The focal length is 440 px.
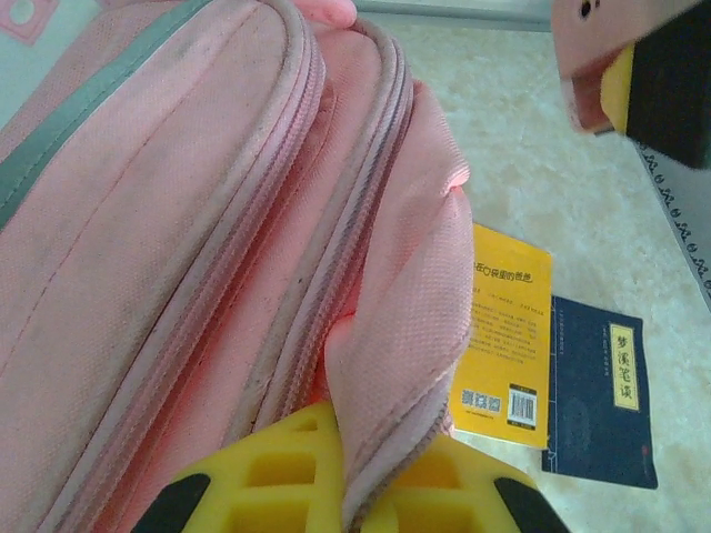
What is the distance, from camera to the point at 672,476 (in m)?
0.48

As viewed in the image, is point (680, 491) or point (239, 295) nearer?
point (239, 295)

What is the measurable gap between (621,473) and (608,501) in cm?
3.1

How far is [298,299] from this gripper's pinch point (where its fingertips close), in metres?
0.03

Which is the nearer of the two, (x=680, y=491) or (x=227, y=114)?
(x=227, y=114)

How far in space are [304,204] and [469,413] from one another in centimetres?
34.7

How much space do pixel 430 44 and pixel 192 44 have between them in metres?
0.51

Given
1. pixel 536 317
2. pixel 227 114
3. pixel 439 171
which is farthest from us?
pixel 536 317

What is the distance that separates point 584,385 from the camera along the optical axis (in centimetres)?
46.0

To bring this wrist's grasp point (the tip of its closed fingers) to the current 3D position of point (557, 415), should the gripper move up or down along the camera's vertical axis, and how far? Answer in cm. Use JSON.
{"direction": "down", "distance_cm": 11.2}

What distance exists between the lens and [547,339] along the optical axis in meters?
0.45

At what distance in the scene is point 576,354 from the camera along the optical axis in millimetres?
469

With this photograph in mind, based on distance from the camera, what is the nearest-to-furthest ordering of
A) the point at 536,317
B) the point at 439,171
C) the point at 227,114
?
1. the point at 439,171
2. the point at 227,114
3. the point at 536,317

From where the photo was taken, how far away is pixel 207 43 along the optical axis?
120 mm

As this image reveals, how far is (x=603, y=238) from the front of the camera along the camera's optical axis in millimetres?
553

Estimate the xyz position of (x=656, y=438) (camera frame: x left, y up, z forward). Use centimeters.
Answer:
(-34.6, -18.9, 48.5)

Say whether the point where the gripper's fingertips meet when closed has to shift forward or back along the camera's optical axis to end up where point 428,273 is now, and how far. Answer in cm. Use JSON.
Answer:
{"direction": "back", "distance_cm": 2.3}

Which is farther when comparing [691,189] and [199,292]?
[691,189]

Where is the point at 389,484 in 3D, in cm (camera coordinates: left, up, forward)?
(-0.6, -2.9, 5.9)

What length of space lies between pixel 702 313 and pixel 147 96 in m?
0.71

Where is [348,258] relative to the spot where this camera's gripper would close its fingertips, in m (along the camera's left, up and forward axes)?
(0.001, 0.037, 0.006)

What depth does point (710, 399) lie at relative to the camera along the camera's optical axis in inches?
21.03

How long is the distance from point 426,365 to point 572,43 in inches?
8.41

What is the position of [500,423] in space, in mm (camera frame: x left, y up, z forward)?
(-142, -143, 405)

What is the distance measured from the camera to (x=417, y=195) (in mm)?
85

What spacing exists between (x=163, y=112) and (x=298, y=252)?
0.175 feet

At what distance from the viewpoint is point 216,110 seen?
0.11 m
